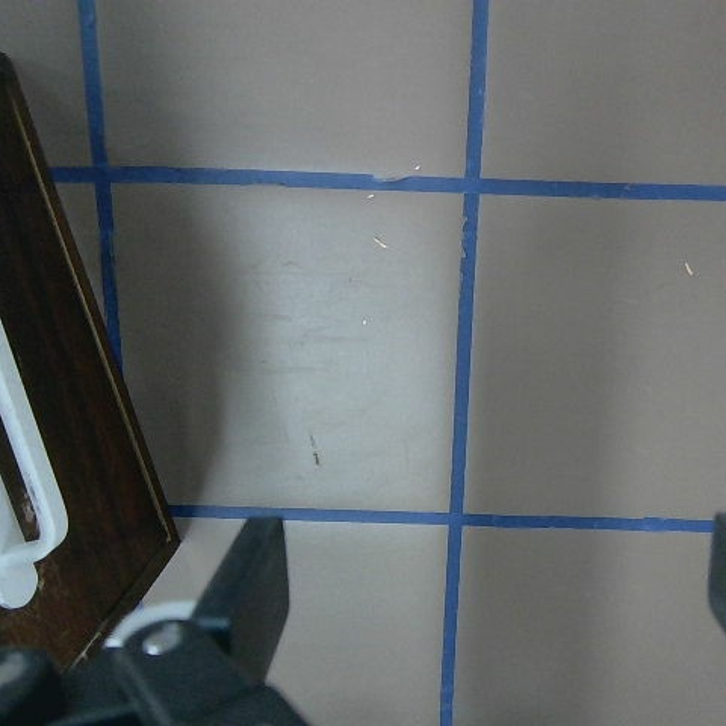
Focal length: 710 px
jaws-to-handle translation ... 217 millimeters to the left, 86 millimeters down, 147 millimeters forward
